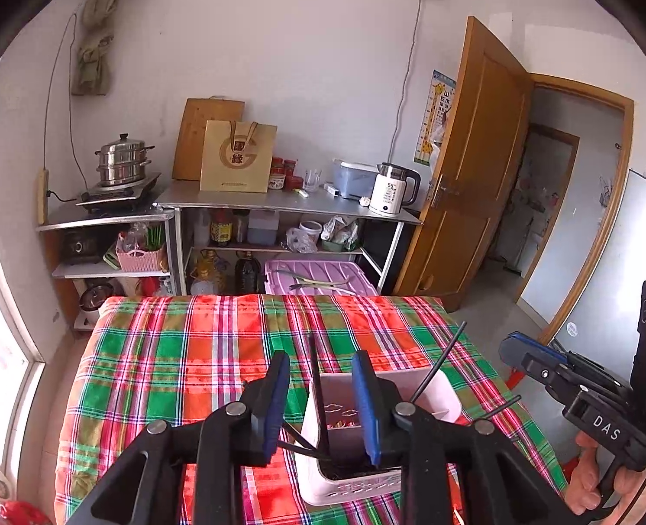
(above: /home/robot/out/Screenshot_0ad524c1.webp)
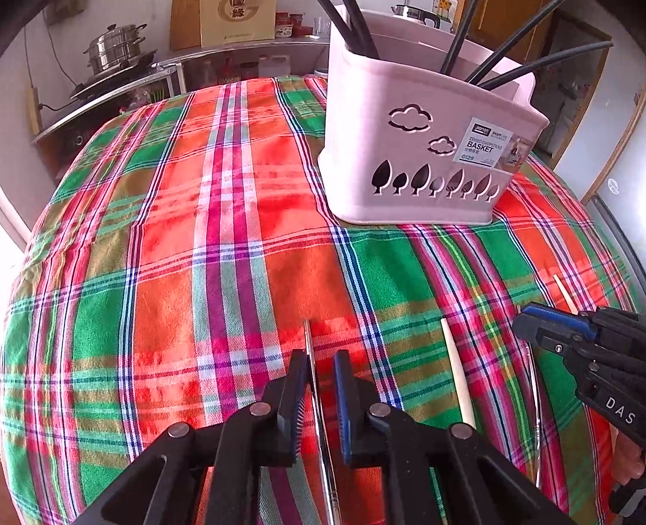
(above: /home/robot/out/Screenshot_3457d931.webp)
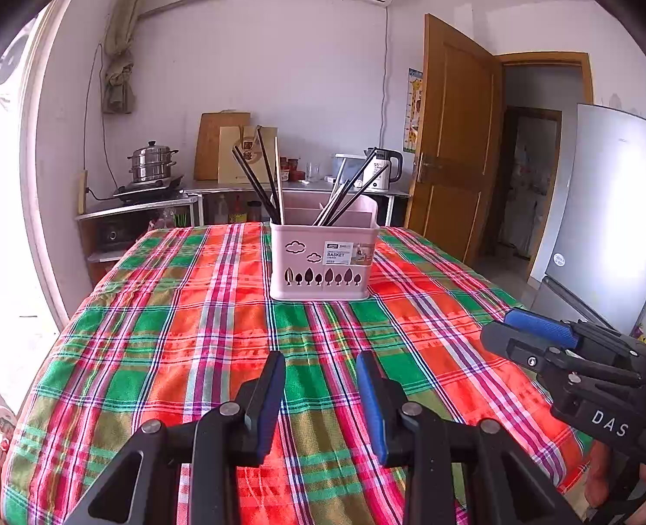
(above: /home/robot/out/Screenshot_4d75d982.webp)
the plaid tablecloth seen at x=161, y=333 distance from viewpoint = 0.3 metres.
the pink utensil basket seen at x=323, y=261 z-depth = 0.4 metres.
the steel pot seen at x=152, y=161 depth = 1.1 metres.
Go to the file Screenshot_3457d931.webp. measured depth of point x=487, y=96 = 0.1 metres.
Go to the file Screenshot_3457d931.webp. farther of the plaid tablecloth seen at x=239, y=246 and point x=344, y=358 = The plaid tablecloth seen at x=239, y=246.
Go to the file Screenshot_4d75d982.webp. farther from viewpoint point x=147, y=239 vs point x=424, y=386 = Point x=147, y=239.
